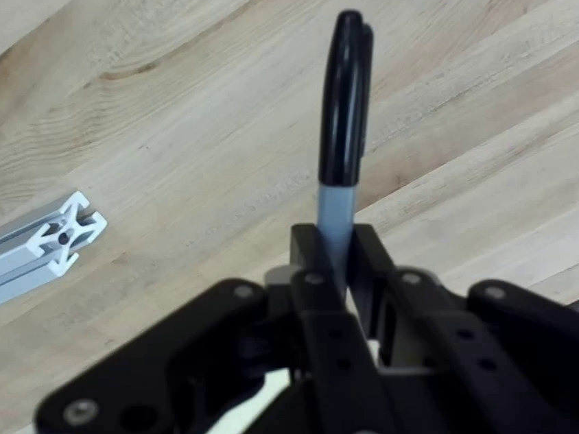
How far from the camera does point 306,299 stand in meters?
0.118

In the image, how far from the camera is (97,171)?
34.4cm

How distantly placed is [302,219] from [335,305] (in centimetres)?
30.2

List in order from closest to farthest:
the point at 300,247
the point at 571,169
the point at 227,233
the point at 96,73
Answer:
the point at 300,247
the point at 96,73
the point at 227,233
the point at 571,169

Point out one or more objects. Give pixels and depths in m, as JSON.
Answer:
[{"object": "table", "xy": [214, 131], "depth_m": 0.346}, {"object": "pen", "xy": [339, 151], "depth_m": 0.155}]

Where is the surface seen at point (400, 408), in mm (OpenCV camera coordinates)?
(18, 32, 85)

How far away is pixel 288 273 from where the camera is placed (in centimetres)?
14.0

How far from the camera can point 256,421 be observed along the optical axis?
0.280 ft

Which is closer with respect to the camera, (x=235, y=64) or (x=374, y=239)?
(x=374, y=239)

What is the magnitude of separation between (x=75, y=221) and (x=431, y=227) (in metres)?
0.299

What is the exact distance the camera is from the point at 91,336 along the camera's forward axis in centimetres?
45.0

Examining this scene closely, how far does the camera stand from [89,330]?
0.445 m

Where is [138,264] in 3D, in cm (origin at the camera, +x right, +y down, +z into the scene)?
(-12.5, 4.0, 40.8)

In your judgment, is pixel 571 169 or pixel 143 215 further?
pixel 571 169

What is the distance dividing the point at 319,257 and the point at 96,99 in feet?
0.758

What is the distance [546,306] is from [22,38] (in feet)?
0.959

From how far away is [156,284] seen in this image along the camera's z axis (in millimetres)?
427

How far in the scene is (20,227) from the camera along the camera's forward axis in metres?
0.343
